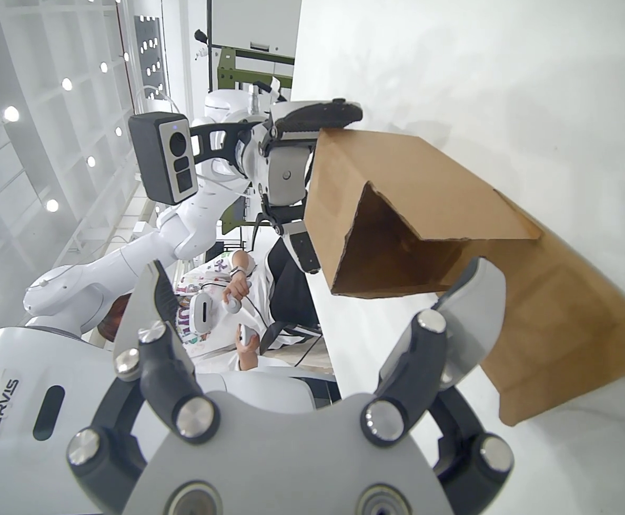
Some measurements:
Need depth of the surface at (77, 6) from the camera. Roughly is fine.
about 3658 mm
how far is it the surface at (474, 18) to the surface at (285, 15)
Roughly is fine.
about 1600 mm
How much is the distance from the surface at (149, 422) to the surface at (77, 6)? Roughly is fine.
about 7266 mm
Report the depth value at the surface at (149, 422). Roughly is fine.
about 372 mm
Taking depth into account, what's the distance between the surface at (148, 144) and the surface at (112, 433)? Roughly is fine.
about 195 mm
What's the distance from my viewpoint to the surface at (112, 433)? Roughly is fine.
about 62 mm
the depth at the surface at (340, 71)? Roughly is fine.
about 301 mm
